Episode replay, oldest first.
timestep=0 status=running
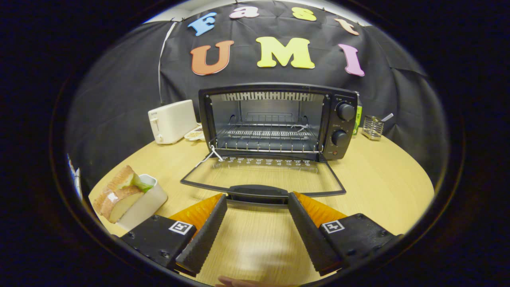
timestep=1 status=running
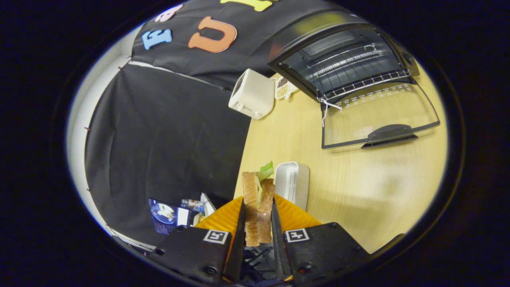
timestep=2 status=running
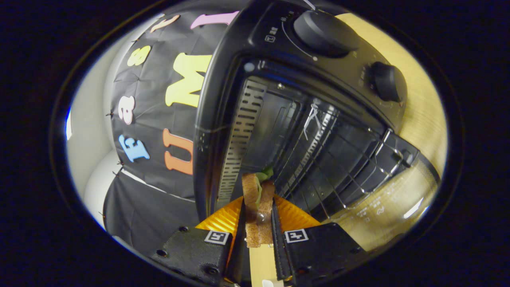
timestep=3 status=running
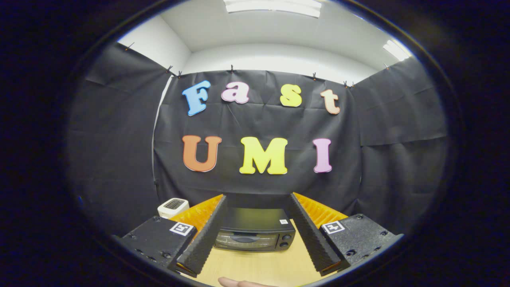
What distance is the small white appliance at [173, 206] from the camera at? Approximately 516 millimeters.
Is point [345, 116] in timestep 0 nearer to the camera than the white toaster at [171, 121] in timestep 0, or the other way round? It's point [345, 116] in timestep 0.
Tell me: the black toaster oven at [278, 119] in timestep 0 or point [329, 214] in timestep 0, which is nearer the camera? Point [329, 214] in timestep 0 is closer.
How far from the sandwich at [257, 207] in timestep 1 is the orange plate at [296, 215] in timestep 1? The distance is about 41 millimeters.
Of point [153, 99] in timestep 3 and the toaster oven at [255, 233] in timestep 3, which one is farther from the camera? Point [153, 99] in timestep 3 is more distant.
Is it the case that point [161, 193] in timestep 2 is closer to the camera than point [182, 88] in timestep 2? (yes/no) no
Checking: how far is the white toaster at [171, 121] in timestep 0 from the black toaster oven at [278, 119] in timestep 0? Around 412 millimeters.
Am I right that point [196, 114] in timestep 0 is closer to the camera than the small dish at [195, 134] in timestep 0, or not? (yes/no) no
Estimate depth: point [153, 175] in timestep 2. Looks like 806 millimeters.
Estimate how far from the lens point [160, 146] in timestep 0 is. About 430 millimeters.
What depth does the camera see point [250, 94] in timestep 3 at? Depth: 1038 millimeters.
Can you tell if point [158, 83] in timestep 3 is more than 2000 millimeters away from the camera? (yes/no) no
